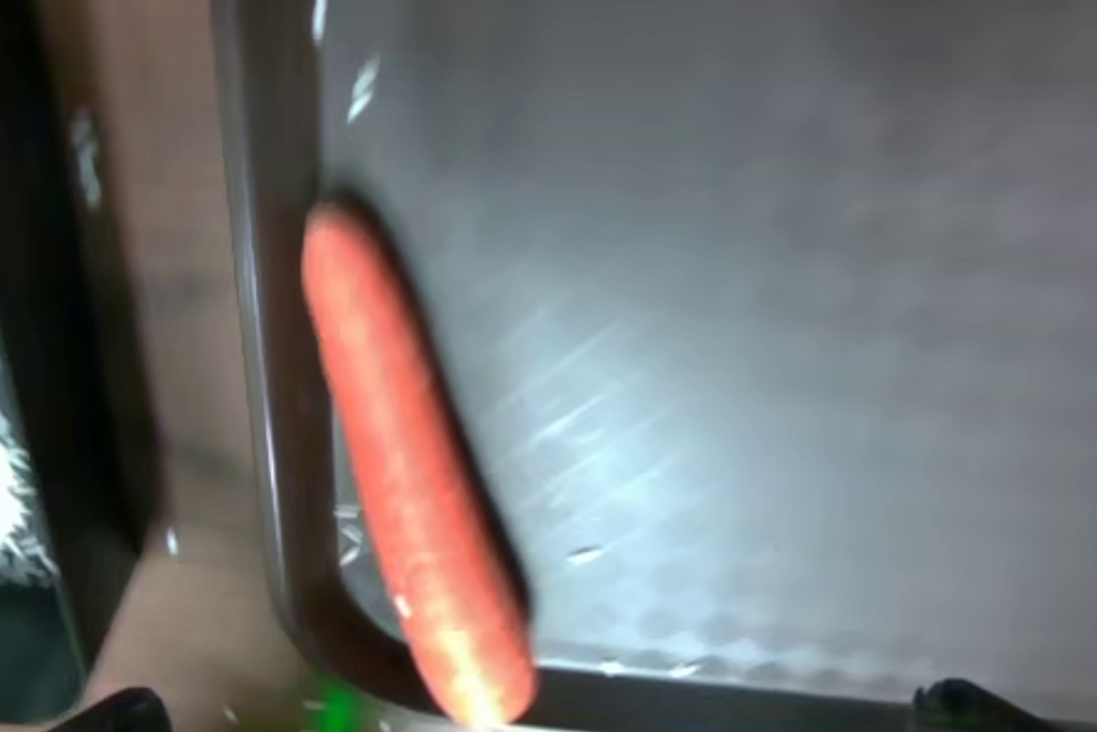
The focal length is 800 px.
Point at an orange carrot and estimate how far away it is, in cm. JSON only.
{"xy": [447, 577], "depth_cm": 19.3}
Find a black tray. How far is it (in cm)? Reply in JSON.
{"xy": [868, 260], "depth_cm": 17.1}
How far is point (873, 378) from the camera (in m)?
0.18
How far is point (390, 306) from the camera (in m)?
0.17
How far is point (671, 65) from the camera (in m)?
0.15
